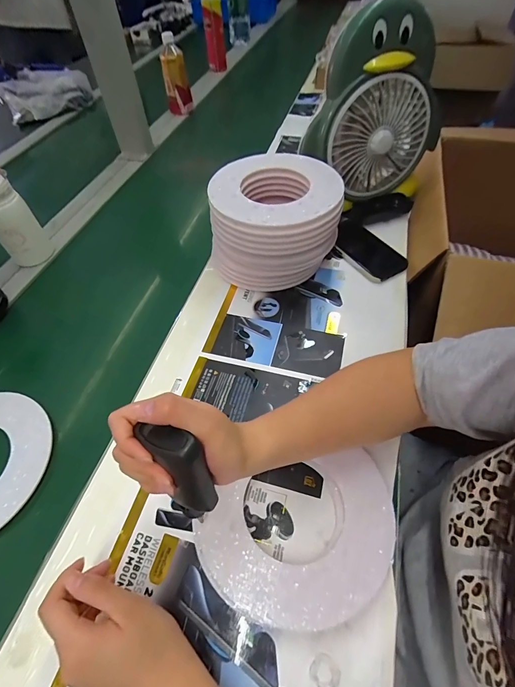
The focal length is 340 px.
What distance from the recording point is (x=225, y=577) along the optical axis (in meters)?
0.309

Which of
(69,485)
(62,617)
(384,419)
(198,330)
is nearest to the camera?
(62,617)

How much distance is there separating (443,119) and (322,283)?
7.027 feet

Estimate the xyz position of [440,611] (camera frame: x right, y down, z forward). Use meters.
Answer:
(0.182, 0.267, 0.338)

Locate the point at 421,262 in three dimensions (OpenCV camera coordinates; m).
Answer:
(0.305, -0.150, 0.634)

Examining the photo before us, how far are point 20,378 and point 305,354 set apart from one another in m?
0.502

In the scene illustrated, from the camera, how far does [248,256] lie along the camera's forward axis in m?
0.483

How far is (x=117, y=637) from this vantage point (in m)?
0.241

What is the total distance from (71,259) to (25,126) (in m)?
0.783

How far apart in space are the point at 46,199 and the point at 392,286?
4.252ft

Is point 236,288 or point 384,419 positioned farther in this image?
point 236,288

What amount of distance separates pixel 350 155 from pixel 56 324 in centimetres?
62.7

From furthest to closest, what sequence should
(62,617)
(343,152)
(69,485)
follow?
(343,152)
(69,485)
(62,617)

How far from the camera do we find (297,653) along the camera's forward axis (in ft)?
0.965

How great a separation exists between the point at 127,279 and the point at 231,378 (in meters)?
0.386

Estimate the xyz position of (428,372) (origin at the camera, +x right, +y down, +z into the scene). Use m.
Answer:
(0.166, 0.029, 0.333)

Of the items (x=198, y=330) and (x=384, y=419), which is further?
(x=198, y=330)

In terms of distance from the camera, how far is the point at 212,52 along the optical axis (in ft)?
4.198

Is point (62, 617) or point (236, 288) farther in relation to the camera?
point (236, 288)

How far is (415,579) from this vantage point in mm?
371

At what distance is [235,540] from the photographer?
326 mm

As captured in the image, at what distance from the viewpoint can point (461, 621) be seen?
26.1cm

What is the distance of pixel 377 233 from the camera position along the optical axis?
24.13 inches
